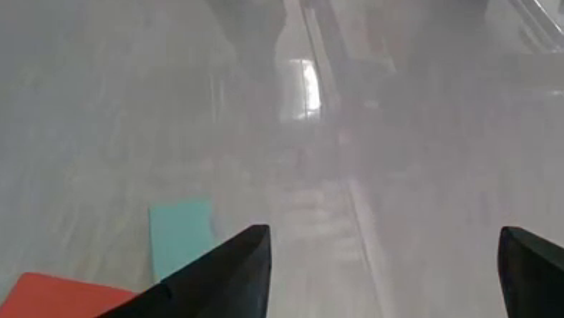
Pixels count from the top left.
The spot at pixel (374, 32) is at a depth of 38.2 centimeters.
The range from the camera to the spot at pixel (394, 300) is 22.9 centimeters.
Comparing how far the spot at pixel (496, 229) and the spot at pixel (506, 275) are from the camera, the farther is the spot at pixel (496, 229).
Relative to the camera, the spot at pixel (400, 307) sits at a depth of 22.6 centimeters.
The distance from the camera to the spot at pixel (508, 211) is 26.1 centimeters.
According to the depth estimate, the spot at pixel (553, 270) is 7.8 centimeters from the camera.
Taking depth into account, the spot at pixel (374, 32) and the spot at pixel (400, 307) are 23.8 centimeters apart.
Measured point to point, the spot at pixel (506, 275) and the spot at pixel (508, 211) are 18.7 centimeters apart.
